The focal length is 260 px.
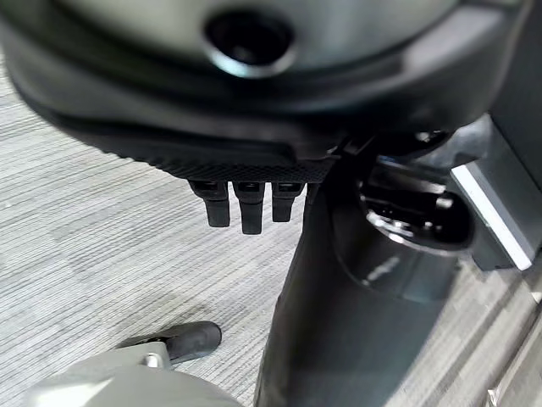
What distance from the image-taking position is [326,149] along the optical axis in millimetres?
64

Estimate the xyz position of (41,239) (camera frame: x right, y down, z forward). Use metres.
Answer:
(-0.497, 0.053, 0.523)

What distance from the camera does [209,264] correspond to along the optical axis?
24.50 inches

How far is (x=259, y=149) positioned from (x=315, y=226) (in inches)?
1.06

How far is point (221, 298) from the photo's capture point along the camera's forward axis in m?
0.61

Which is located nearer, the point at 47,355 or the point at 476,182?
the point at 47,355

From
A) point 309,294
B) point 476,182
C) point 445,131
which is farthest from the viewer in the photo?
point 476,182

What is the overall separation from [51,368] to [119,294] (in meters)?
0.17

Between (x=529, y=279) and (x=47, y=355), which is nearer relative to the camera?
(x=47, y=355)

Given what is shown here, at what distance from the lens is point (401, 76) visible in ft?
0.15

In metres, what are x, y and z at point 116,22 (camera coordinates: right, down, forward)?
(-0.027, -0.031, 0.041)

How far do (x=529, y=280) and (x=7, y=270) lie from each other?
152.6 centimetres

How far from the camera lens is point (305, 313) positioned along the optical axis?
80 mm

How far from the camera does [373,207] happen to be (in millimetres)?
63

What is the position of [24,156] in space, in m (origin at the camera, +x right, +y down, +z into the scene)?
(-0.562, -0.124, 0.550)

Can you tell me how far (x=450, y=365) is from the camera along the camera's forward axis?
79.6 centimetres

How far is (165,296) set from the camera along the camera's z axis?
0.57 metres

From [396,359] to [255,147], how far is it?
69mm

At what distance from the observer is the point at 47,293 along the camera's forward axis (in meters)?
0.51

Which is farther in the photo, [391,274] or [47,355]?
[47,355]

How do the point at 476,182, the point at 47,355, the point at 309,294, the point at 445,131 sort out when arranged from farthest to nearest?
the point at 476,182 → the point at 47,355 → the point at 309,294 → the point at 445,131

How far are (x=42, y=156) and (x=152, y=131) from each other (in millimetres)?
718

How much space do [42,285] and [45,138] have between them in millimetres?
321
